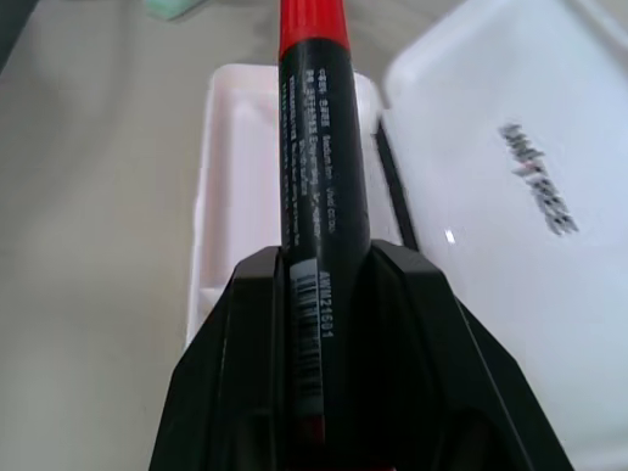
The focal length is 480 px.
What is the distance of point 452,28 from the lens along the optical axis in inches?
9.43

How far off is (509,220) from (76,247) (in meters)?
0.171

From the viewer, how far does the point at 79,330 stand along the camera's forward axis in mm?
175

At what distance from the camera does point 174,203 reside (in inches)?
8.39

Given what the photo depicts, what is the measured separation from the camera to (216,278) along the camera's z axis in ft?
0.635

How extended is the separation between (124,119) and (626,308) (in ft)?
0.750

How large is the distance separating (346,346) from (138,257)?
142mm

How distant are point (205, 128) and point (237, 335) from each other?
0.576 ft

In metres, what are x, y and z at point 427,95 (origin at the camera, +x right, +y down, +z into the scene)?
(0.055, -0.068, 0.235)

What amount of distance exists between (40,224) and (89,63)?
0.391 ft

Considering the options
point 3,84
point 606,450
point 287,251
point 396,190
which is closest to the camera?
point 287,251

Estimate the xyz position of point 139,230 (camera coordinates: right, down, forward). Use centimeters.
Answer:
(-7.6, -0.2, 20.3)

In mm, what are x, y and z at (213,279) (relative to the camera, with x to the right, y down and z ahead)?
(-42, 18, 198)

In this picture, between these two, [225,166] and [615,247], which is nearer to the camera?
[615,247]

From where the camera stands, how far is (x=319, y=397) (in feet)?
0.246

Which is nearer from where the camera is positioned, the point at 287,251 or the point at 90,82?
the point at 287,251

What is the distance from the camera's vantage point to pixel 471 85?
0.709 ft

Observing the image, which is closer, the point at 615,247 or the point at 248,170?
the point at 615,247

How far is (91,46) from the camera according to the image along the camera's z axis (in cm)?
27.9

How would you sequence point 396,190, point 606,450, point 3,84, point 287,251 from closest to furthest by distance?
point 287,251 < point 606,450 < point 396,190 < point 3,84

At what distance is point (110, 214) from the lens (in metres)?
0.206

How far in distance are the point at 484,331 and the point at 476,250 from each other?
11.7cm

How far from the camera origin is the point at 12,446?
0.488 feet
